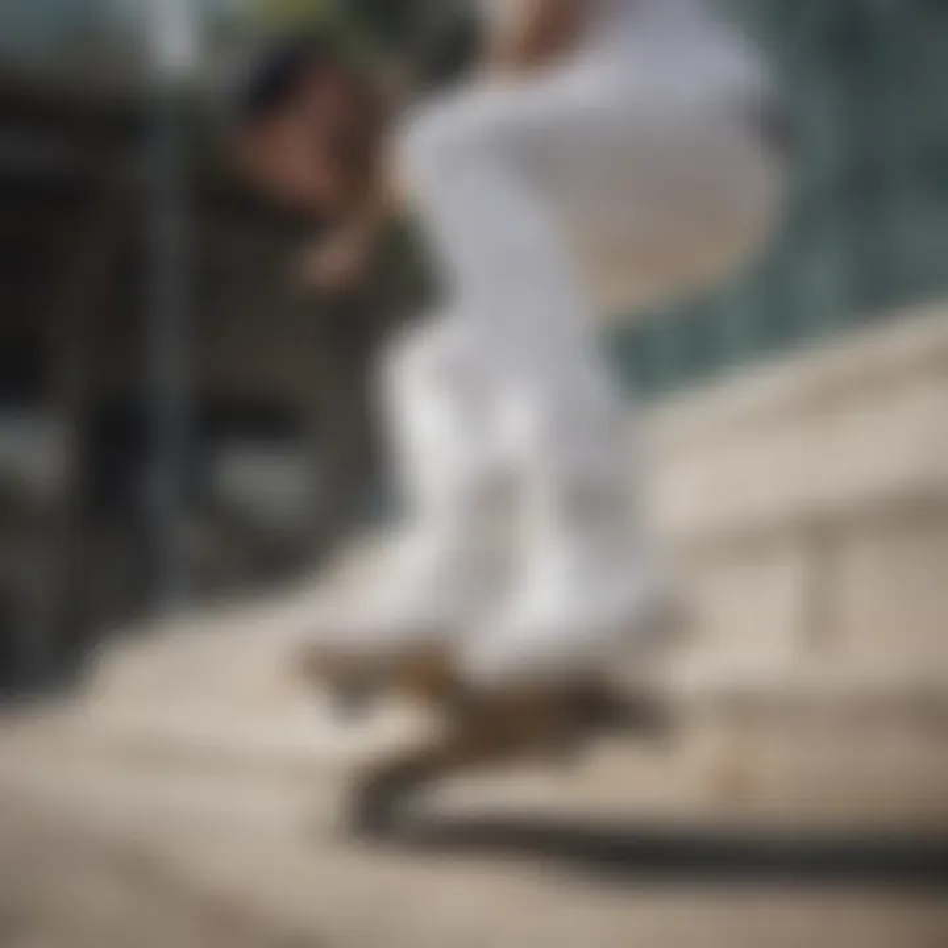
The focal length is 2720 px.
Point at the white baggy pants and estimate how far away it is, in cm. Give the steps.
Position in the image: (531, 319)
Edges: (478, 677), (631, 40)
Size in the image = √((631 - 478)² + (677 - 40)²) = 655 px
Actual size ≈ 93.6 cm
Distance from the camera = focal length × actual size / size in the image = 2720 × 93.6 / 655 = 388.7 cm
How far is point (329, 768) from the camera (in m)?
3.804
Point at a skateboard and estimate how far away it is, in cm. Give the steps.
Position in the image: (470, 724)
Edges: (310, 685), (670, 716)
Size in the image = √((670 - 310)² + (716 - 685)²) = 361 px
Actual size ≈ 55.0 cm
Distance from the camera = focal length × actual size / size in the image = 2720 × 55.0 / 361 = 414.4 cm
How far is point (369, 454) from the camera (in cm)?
346.4
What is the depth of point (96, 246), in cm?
342.8
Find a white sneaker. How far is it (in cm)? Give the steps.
Position in the image: (576, 626)
Edges: (460, 660), (676, 599)
Size in the image = √((676 - 460)² + (660 - 599)²) = 224 px
Actual size ≈ 32.1 cm
Distance from the camera = focal length × actual size / size in the image = 2720 × 32.1 / 224 = 389.8 cm
